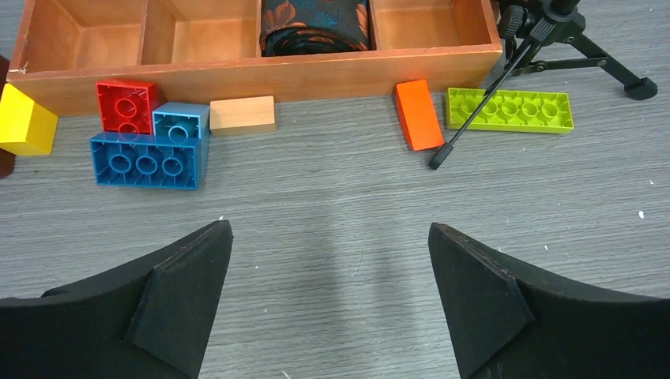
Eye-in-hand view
<question>Suppose the image is mirrored across its horizontal midline. Is the short tripod @ 543,21 then right or left of centre?
A) left B) right</question>
<answer>B</answer>
<question>Would rotating the camera to the left push the green brick @ 520,110 further from the centre of view?
A) no B) yes</question>
<answer>B</answer>
